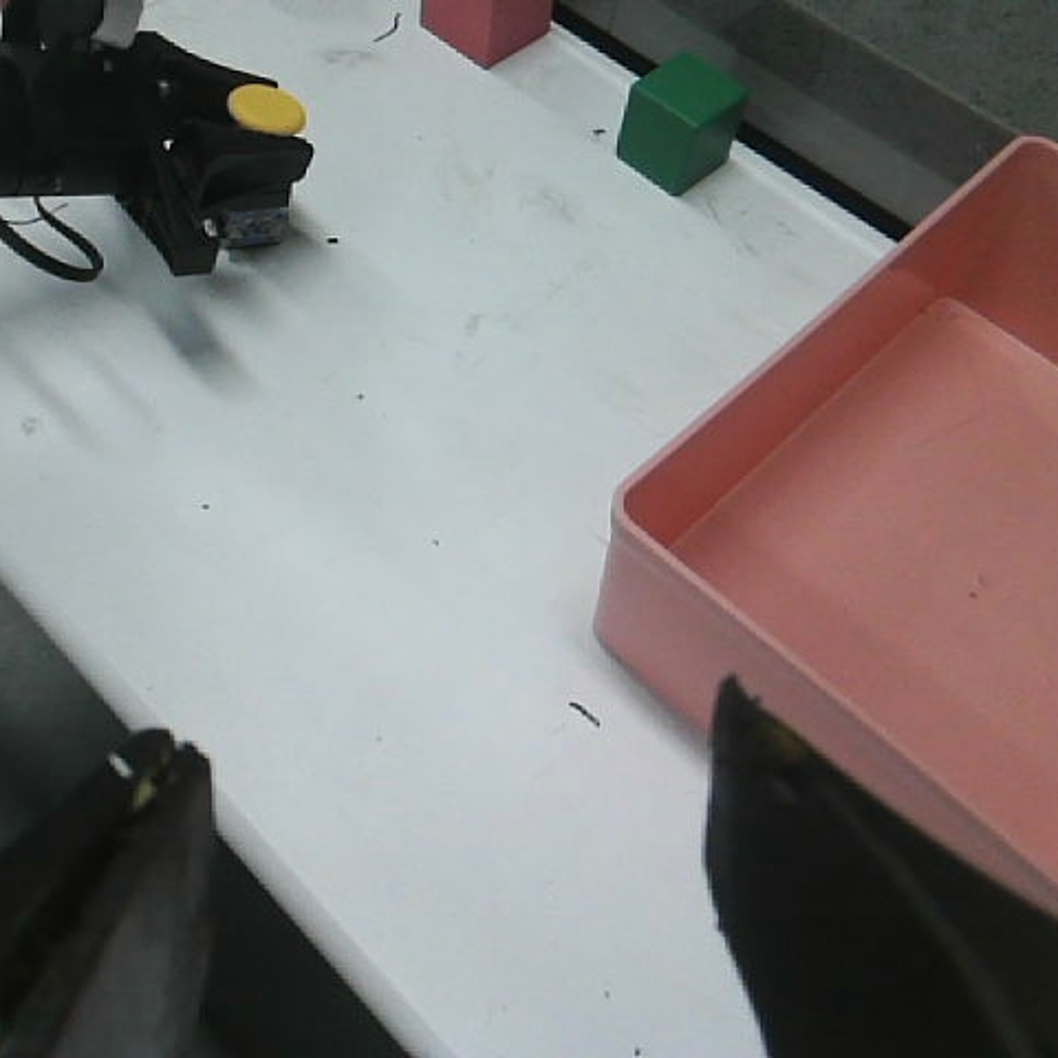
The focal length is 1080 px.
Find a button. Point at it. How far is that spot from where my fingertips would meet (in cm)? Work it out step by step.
Where the fingertips would meet: pixel (459, 801), depth ~ 11.7 cm
Button: pixel (258, 109), depth ~ 51.4 cm
Ahead = object depth - fingertip depth = 51.4 - 11.7 = 39.7 cm
Right of the fingertips ~ -8.5 cm
Down from the fingertips ~ -21.8 cm
Straight-line distance = sqrt(ahead**2 + right**2 + down**2) = sqrt(39.7**2 + (-8.5)**2 + (-21.8)**2) = 46.1 cm
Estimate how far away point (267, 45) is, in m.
0.672
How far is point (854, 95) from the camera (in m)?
0.577
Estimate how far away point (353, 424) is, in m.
0.523
